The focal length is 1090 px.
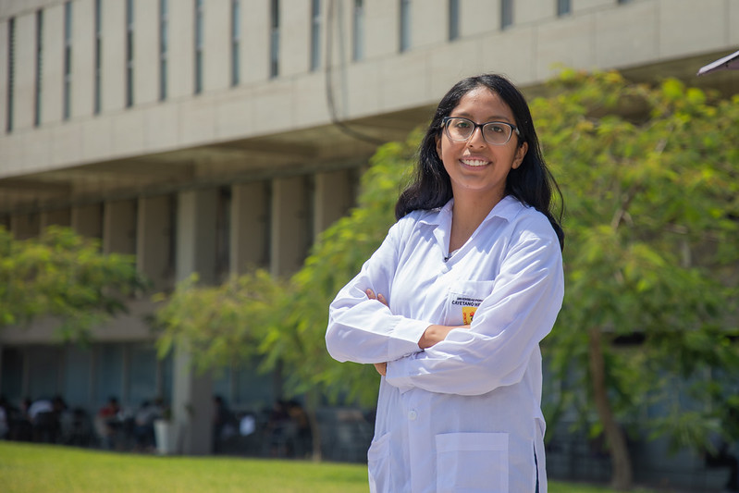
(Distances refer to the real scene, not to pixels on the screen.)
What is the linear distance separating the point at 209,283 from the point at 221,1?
7492mm

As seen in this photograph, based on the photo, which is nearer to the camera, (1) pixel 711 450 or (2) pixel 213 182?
(1) pixel 711 450

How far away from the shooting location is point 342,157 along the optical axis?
25.2 m

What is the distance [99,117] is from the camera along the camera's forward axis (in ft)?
89.6

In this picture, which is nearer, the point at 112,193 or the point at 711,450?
the point at 711,450

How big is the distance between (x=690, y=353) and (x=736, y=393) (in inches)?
60.4

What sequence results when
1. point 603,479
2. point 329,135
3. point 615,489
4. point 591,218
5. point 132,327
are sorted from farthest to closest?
1. point 132,327
2. point 329,135
3. point 603,479
4. point 615,489
5. point 591,218

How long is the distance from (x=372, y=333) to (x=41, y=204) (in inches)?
1291

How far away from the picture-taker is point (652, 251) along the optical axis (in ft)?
40.6

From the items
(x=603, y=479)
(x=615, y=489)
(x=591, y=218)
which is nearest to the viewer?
(x=591, y=218)

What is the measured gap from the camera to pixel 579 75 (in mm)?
13898

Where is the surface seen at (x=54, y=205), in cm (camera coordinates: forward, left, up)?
(3347, 968, 125)

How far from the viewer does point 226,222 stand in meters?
30.1

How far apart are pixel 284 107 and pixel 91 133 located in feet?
22.2

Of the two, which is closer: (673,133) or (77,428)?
(673,133)

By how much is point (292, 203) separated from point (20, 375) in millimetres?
14831

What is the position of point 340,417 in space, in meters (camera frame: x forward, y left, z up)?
(25.59, 0.67, -4.02)

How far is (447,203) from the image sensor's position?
322 cm

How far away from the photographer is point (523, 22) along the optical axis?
61.8 feet

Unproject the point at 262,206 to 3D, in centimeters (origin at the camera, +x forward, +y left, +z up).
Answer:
(2888, 284, 105)

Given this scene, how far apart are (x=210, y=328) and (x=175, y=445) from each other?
22.2 ft

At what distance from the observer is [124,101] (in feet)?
88.7

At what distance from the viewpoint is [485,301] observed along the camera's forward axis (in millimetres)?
2871
